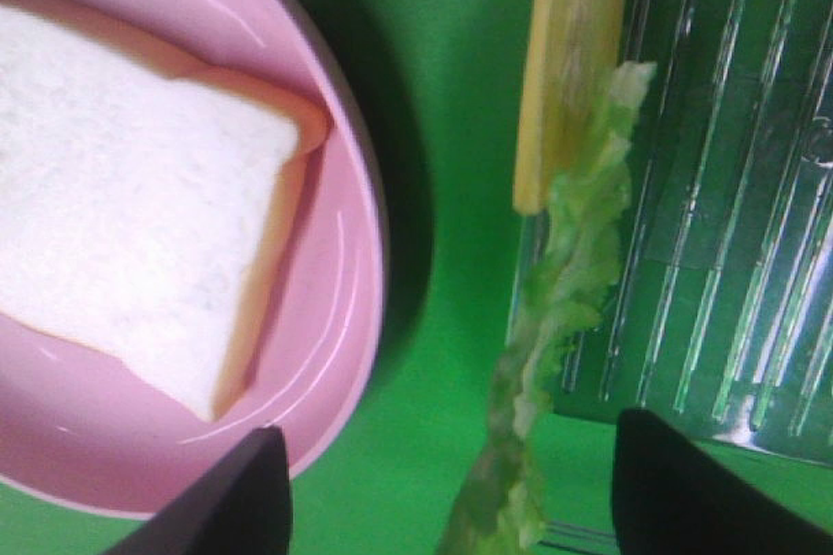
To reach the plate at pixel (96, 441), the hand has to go left.
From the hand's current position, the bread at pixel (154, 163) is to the left.
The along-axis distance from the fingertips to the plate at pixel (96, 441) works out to 4.6 in.
